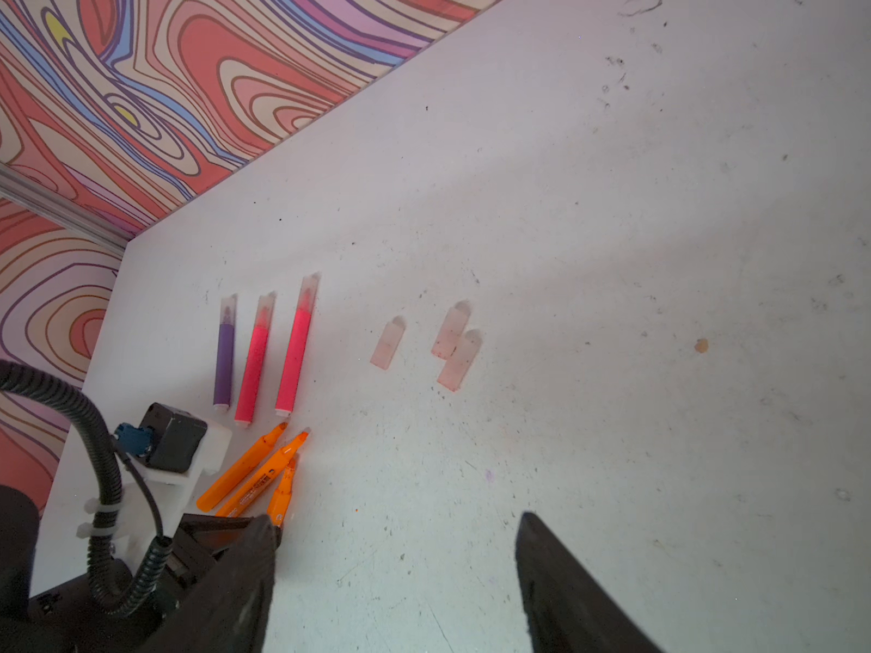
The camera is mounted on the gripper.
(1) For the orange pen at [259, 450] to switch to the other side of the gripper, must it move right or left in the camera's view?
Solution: Right.
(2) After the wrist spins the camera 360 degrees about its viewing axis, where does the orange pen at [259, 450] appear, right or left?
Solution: Left.
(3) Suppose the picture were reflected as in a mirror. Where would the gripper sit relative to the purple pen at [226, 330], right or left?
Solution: Left.
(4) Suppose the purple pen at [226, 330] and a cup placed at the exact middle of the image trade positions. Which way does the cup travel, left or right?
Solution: Left.
